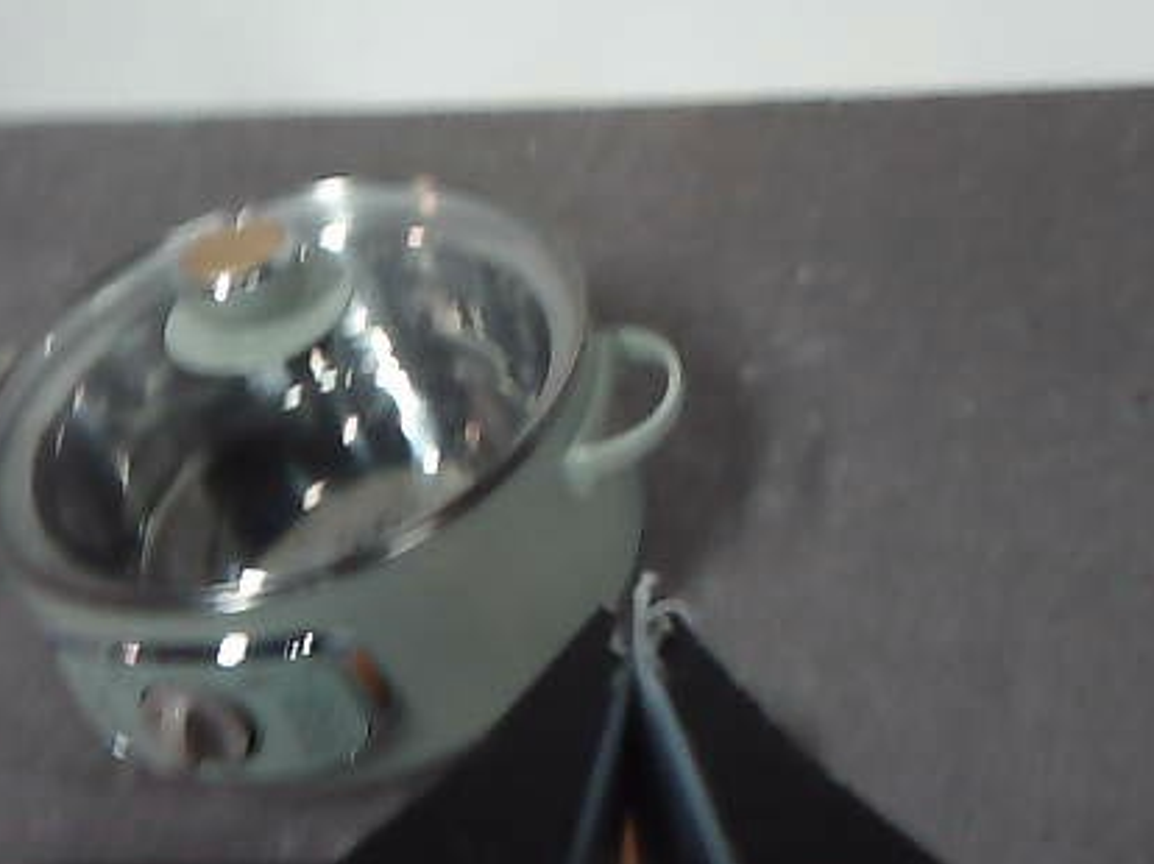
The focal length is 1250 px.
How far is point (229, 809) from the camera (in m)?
0.497
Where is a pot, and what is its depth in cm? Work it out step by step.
Pixel: (405, 650)
Edge pixels: (61, 668), (584, 307)
Span in the image = √((584 - 61)² + (668 - 307)²) = 635 px
True span ≈ 22.2 cm
Depth = focal length × true span / span in the image = 1250 × 22.2 / 635 = 43.7 cm
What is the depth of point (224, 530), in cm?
54.2
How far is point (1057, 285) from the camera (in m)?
0.645
